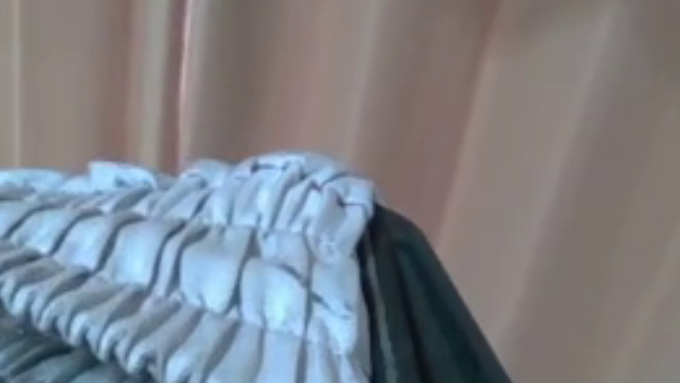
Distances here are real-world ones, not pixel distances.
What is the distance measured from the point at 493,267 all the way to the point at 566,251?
6.9 cm

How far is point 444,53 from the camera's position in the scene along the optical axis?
70.0cm

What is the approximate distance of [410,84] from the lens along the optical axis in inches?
28.19

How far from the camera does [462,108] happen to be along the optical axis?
0.73 meters

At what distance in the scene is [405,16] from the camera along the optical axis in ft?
2.29

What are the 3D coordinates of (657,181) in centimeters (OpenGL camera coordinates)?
(24.8, 0.7, -69.3)

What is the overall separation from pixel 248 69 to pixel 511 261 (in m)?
0.29

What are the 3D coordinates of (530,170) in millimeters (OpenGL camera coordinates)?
(159, 16, -741)

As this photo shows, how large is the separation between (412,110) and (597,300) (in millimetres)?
232

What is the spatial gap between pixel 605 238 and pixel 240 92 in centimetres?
33.9

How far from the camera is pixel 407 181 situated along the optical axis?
0.78 m

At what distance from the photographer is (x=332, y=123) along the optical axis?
0.78 m

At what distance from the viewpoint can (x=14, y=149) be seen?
0.90 metres

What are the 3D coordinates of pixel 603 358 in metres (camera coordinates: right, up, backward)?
(0.234, -0.150, -0.772)

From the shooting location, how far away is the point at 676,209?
2.282ft

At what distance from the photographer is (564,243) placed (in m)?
0.75
